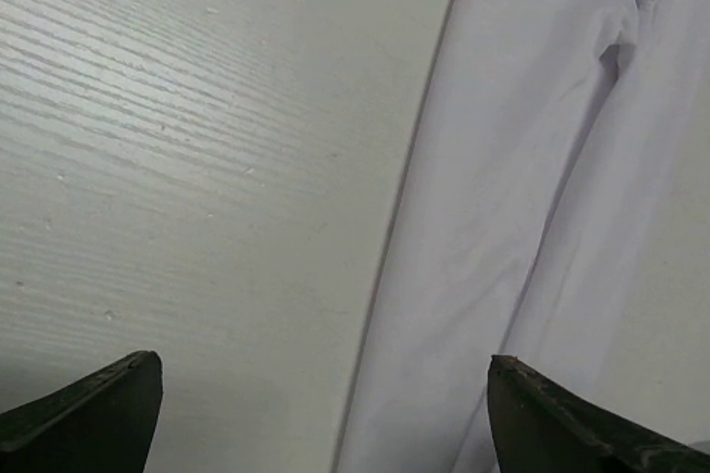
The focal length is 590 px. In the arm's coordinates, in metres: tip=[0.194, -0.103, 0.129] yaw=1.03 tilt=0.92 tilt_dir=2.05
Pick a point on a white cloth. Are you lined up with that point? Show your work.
White cloth: pixel (554, 12)
Spot straight below the gripper: (172, 307)
Gap right in the image: about 0.228 m
Gap up in the image: about 0.157 m
Image right, in the arm's axes = (cos(yaw), sin(yaw)) = (cos(1.03), sin(1.03)) = (0.515, 0.857)
Image up, in the arm's axes = (-sin(yaw), cos(yaw)) = (-0.857, 0.515)
Move = gap right * image right + gap up * image up = 0.228 * (0.515, 0.857) + 0.157 * (-0.857, 0.515) = (-0.017, 0.276) m
New position = tip + move = (0.194, -0.103) + (-0.017, 0.276) = (0.177, 0.173) m
Distance to move = sqrt((-0.017)^2 + 0.276^2) = 0.277 m
Lined up (within 0.02 m)? 0.277 >= 0.02, so no
